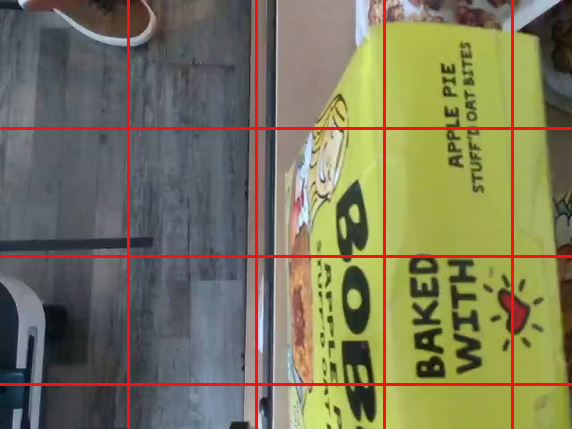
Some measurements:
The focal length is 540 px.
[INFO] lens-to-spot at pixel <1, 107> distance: 100.9 cm
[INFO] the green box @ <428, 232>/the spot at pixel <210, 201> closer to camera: The green box @ <428, 232>
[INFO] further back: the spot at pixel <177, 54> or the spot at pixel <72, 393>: The spot at pixel <177, 54>
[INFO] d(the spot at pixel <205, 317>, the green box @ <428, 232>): 88.3 cm
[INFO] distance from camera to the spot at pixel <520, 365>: 12.8 cm
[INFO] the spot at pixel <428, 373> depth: 12.5 cm
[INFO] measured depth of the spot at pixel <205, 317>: 97.7 cm
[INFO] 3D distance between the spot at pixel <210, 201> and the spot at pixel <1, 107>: 42.2 cm
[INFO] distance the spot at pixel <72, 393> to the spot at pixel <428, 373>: 93.5 cm
